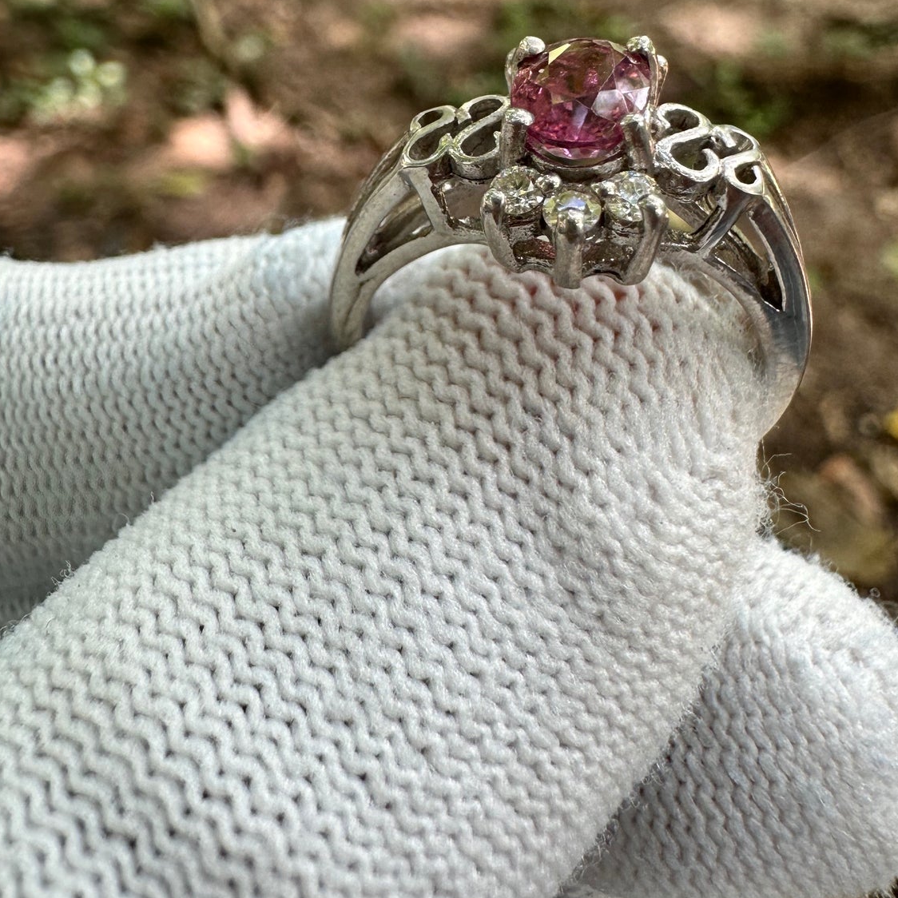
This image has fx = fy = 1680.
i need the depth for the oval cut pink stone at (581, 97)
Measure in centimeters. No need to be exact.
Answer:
From the viewpoint of this photo, the oval cut pink stone at (581, 97) is 7 cm away.
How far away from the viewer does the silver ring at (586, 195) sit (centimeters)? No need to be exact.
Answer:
The distance from the camera to the silver ring at (586, 195) is 7 cm.
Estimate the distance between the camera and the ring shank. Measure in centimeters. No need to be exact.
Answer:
The range from the camera to the ring shank is 7 cm.
